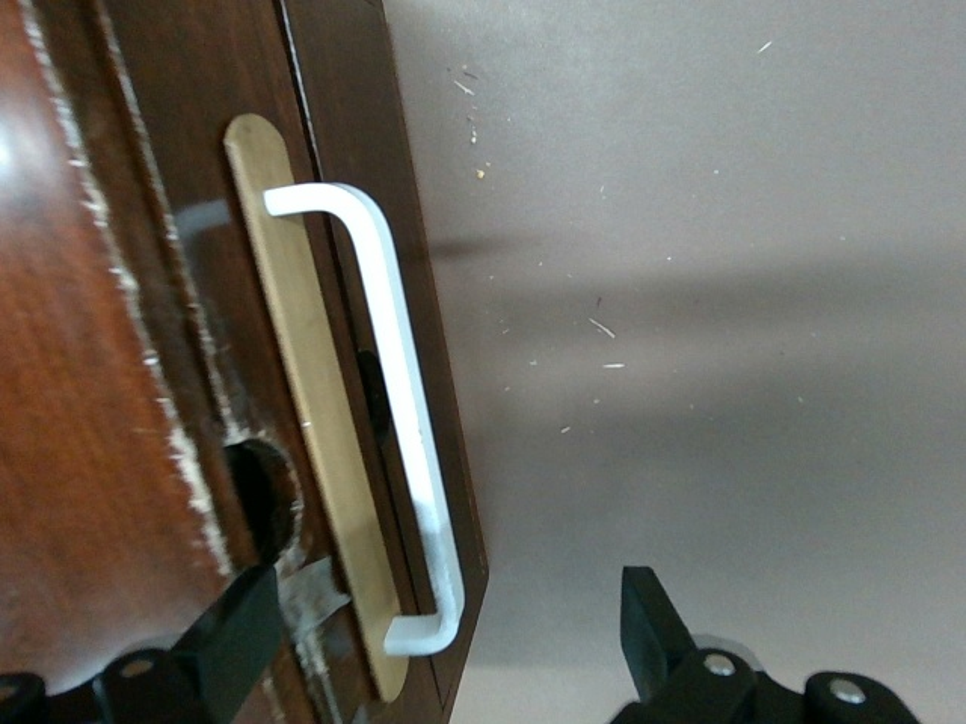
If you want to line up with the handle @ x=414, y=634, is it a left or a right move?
Left
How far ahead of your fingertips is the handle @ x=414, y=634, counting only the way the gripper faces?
1.5 in
